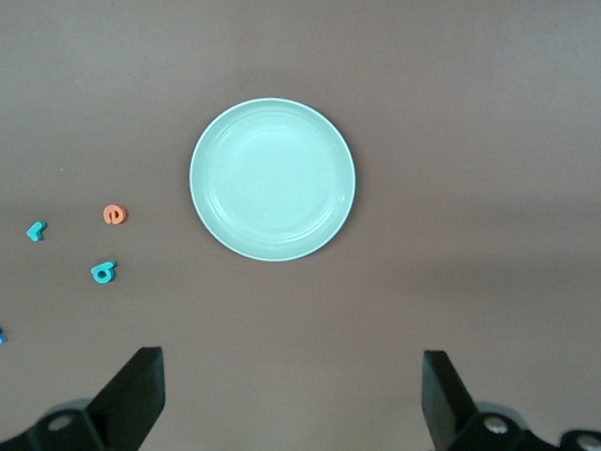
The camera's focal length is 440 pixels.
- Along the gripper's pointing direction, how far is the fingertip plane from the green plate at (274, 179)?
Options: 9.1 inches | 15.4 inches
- 15.4 inches
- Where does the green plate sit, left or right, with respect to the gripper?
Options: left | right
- left
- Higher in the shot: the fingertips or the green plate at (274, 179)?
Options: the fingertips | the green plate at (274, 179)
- the green plate at (274, 179)
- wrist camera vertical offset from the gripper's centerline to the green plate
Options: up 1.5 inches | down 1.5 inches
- up 1.5 inches
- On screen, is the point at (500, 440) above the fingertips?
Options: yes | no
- no
